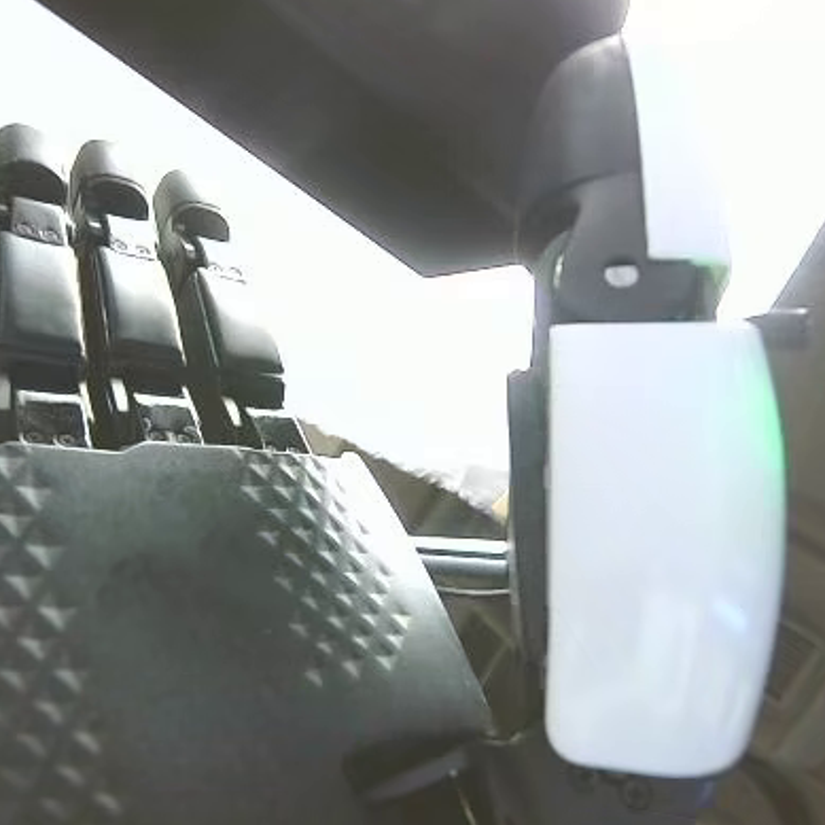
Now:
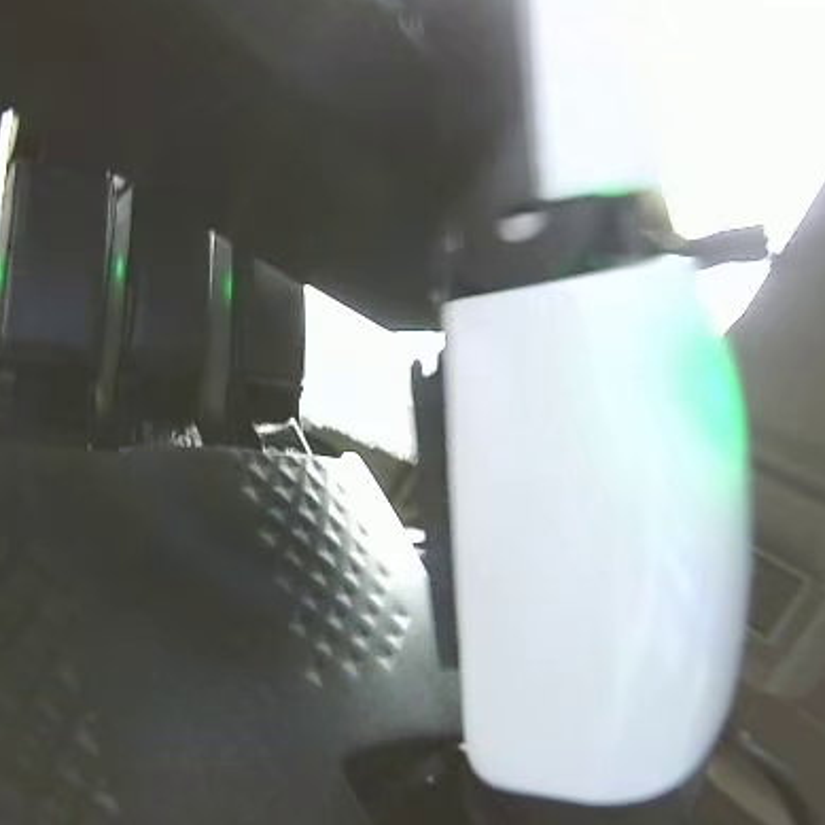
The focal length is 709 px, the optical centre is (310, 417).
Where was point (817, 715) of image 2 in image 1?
out of view
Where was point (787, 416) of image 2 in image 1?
[797, 476]
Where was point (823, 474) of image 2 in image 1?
out of view
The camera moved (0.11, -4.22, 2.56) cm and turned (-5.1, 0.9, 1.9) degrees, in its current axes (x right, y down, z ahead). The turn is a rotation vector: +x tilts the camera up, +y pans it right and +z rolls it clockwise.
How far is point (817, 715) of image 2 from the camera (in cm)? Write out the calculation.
Match in image 1: out of view, so can't triangulate
Estimated depth ~ 163.7 cm
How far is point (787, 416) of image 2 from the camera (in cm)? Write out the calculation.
Match in image 1: (797, 476)
Lens distortion: too large to triangulate
Estimated depth ~ 165.3 cm
